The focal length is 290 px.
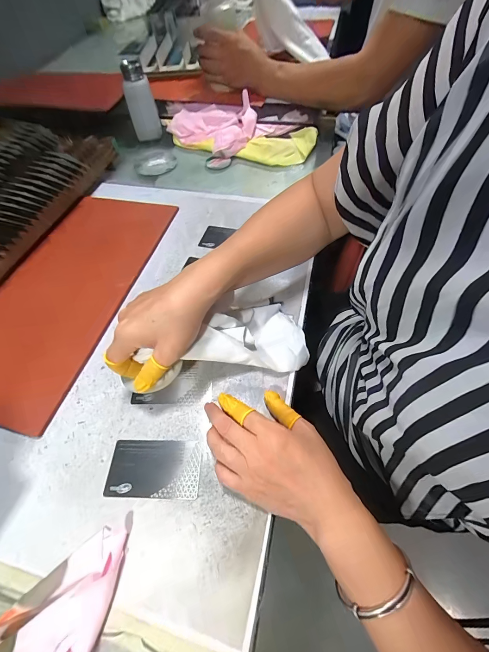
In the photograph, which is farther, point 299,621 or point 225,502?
point 299,621

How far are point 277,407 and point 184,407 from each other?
0.100m

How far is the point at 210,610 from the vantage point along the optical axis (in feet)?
0.726

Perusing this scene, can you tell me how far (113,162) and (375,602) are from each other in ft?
2.416

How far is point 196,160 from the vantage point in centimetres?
59.4

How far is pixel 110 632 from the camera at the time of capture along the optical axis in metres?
0.219

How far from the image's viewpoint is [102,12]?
1.059 metres

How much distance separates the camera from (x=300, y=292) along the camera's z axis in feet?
1.266

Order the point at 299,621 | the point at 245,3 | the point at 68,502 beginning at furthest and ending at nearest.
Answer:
the point at 245,3 > the point at 299,621 > the point at 68,502

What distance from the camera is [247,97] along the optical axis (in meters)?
0.637

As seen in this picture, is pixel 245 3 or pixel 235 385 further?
pixel 245 3

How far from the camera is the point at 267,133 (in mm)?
615

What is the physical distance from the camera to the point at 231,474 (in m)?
0.247

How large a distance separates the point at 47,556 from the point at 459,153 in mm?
419

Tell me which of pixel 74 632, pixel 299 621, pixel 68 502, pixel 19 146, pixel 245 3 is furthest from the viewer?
pixel 245 3

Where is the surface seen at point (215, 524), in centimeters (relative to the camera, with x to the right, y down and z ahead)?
(-2.5, 17.2, 25.2)

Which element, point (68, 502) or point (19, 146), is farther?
point (19, 146)

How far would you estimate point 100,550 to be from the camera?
243mm

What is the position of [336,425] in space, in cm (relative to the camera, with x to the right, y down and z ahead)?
(13.0, 14.0, 41.0)

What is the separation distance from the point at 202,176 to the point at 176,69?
0.446m

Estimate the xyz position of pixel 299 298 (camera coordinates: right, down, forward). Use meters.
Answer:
(0.072, -0.035, 0.379)

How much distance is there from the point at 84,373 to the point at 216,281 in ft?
0.665

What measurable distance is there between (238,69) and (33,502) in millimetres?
819
